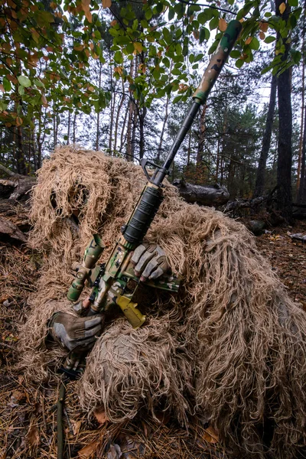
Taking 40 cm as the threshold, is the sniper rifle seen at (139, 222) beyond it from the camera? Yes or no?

yes

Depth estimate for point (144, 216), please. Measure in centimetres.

Depth: 68.5 cm.

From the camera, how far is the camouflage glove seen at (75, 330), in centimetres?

About 70.9 cm from the camera.

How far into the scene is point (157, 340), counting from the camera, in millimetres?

Estimated at 703 mm.

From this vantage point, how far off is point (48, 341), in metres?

Around 0.793 m.

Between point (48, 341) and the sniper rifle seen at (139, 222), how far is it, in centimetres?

About 48.2 cm.

